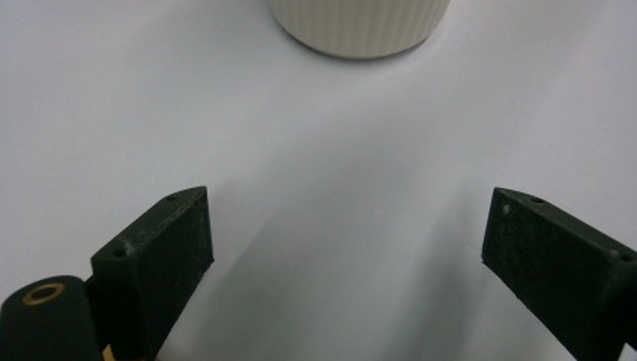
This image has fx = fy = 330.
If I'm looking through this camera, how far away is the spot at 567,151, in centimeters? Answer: 12.9 centimeters.
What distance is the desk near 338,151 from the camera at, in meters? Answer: 0.128 meters.
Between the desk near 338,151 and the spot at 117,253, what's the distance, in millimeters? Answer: 85 millimeters.
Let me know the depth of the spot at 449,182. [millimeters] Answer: 123 millimeters.
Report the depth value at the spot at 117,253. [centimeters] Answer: 6.0 centimeters.
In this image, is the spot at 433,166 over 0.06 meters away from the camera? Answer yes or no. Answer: Yes.
